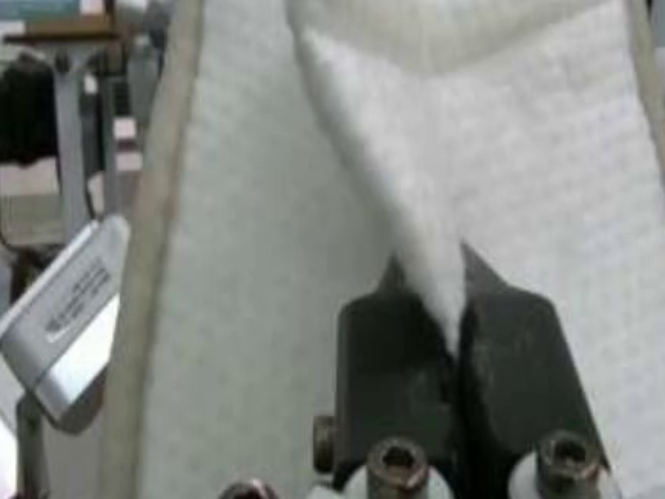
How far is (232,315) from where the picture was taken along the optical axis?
0.14m

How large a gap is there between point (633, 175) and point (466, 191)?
0.04m

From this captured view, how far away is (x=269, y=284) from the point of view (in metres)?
0.15

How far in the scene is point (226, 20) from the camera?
0.507 feet

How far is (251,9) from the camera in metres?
0.15

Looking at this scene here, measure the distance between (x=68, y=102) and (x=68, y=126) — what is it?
0.06m

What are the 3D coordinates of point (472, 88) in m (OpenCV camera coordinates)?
(0.030, -0.025, 0.157)

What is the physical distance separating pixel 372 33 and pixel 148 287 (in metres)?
0.06

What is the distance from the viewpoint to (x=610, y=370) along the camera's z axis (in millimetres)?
147

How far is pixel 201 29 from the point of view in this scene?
0.15 meters

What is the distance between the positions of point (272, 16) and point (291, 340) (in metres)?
0.05

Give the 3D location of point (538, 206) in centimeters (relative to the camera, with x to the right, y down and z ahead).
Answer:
(4.3, -0.7, 15.4)

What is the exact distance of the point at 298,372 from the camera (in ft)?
0.47

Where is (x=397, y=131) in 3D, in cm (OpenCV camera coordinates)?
(1.2, -1.6, 13.2)

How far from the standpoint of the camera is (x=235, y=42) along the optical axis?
15.4 cm

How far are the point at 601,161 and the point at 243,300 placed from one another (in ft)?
0.26

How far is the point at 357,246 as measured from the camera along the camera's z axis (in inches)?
5.76
